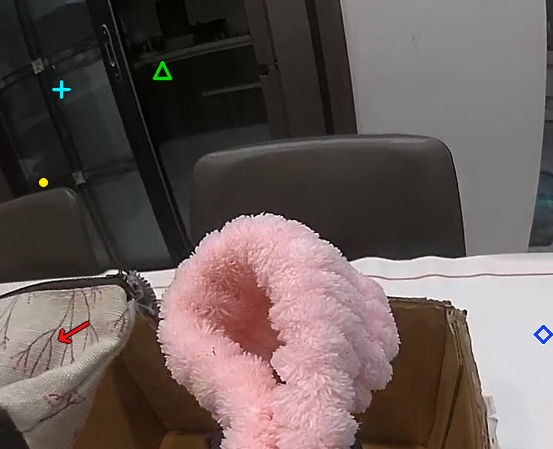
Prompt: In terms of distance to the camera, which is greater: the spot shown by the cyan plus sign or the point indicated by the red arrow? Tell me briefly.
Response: It's the spot shown by the cyan plus sign.

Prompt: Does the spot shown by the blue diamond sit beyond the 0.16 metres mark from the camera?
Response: yes

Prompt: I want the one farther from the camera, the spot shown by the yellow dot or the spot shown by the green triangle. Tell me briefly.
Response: The spot shown by the green triangle is more distant.

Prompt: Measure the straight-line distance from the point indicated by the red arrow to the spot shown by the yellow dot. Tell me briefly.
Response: I'd say 1.841 metres.

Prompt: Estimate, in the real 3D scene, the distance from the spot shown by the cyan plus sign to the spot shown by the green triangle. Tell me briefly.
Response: ~1.915 metres

